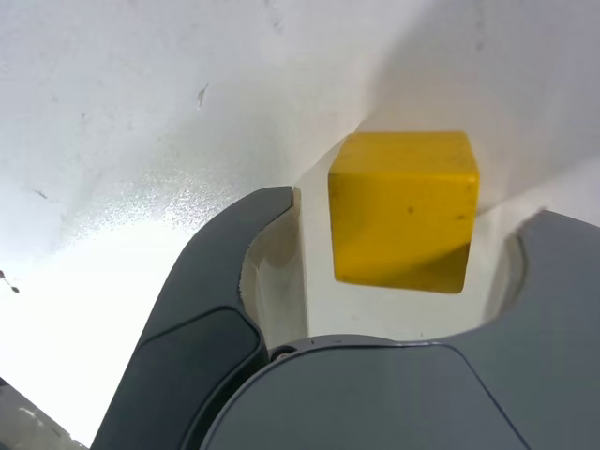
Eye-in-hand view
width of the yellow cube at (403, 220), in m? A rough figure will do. The yellow cube at (403, 220): about 0.04 meters.
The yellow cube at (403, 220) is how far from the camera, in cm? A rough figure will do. It's 10 centimeters away.
